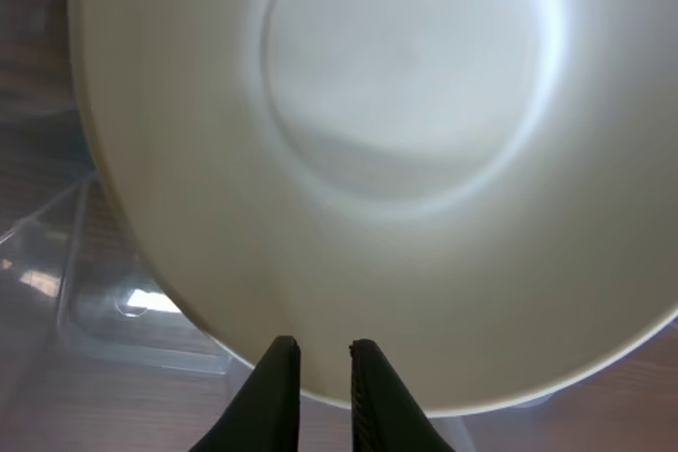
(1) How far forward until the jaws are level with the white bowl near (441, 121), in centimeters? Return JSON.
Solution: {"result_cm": 9.4}
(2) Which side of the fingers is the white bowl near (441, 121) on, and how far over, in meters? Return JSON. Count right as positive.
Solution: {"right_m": 0.041}
